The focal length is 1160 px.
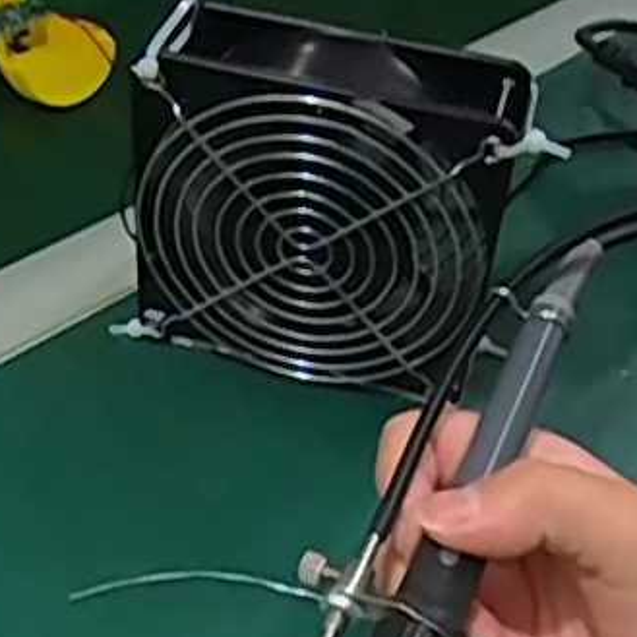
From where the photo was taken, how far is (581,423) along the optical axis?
416 millimetres

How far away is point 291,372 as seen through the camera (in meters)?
0.414

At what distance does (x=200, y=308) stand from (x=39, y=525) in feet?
0.298

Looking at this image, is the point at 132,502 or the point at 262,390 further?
the point at 262,390

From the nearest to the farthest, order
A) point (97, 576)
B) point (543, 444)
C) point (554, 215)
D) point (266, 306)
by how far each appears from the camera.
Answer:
point (543, 444)
point (97, 576)
point (266, 306)
point (554, 215)

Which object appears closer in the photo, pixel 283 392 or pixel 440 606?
pixel 440 606

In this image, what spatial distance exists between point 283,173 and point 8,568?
14.6 centimetres

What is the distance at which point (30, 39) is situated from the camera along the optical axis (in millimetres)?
555

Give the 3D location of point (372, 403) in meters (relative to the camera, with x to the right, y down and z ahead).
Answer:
(0.019, 0.030, 0.413)

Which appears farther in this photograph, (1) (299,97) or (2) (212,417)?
(2) (212,417)

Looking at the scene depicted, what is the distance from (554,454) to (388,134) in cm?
10.5

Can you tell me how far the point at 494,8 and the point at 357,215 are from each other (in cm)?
84.4

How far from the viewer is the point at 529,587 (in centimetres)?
31.5

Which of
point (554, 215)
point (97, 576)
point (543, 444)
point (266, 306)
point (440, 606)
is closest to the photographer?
point (440, 606)

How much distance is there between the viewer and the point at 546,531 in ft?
0.891

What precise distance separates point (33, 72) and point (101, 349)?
17.2 cm

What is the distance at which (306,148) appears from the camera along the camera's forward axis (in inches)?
13.91

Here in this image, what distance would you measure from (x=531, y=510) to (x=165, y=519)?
0.143 metres

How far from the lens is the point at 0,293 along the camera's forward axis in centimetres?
42.6

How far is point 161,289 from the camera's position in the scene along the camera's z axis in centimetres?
40.3

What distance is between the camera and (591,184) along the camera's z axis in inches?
20.56

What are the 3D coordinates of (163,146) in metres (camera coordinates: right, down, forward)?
(-0.049, -0.054, 0.364)

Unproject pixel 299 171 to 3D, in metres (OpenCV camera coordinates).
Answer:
(-0.006, -0.046, 0.359)
